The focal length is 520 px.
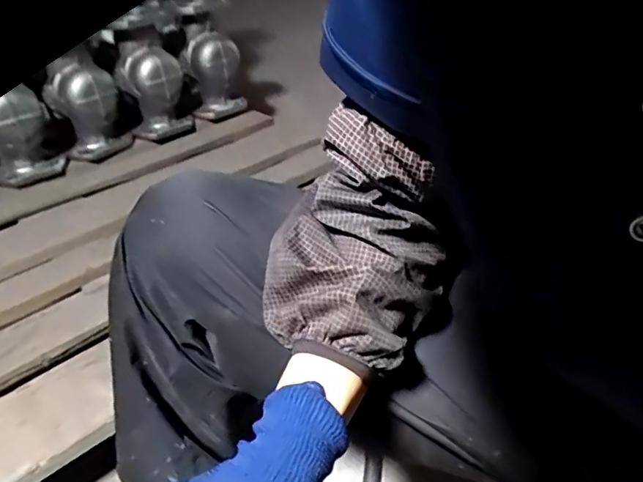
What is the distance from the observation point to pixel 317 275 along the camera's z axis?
33.2cm

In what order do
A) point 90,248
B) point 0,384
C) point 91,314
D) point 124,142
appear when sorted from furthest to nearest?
1. point 124,142
2. point 90,248
3. point 91,314
4. point 0,384

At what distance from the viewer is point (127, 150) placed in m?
1.184

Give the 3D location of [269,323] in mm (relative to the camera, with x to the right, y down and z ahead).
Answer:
(-35, 55, 349)

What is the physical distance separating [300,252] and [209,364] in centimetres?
14.3

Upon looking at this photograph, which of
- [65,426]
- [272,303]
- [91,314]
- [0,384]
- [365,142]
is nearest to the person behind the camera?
[365,142]

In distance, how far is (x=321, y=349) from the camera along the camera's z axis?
1.054 ft

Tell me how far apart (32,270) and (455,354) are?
29.62 inches

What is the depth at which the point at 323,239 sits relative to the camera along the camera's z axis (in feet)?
1.164

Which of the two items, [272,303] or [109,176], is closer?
[272,303]

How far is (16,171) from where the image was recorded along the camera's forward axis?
39.25 inches

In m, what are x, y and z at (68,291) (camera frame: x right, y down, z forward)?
(-0.415, 0.082, 0.860)

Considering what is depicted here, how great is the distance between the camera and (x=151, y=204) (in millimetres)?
401

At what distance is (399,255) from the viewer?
13.11 inches

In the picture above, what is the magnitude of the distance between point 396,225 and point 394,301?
0.049 meters

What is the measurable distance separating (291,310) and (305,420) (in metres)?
0.068

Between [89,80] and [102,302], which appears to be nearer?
[102,302]

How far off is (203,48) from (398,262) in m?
1.034

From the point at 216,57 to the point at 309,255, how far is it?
994 mm

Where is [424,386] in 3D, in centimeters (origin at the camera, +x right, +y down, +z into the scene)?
(7.6, 10.7, 38.5)

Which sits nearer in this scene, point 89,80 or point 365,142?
point 365,142

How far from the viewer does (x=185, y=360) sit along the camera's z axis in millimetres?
422

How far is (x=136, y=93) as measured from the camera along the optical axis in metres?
1.182
